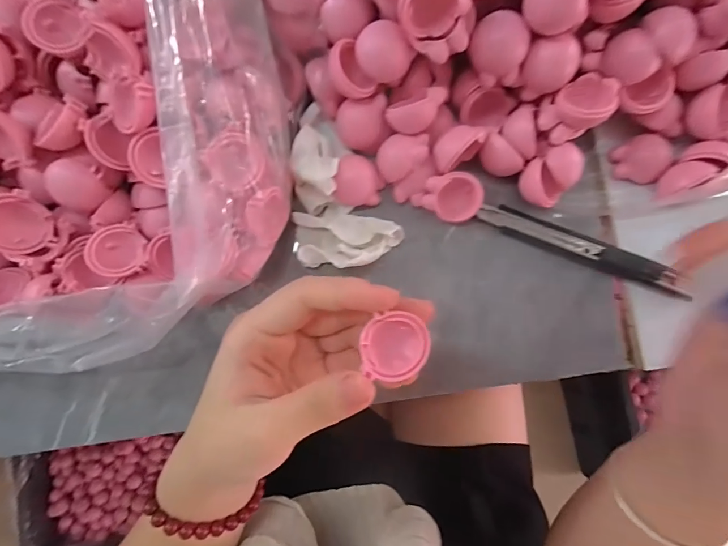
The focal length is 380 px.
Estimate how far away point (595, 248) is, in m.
0.221
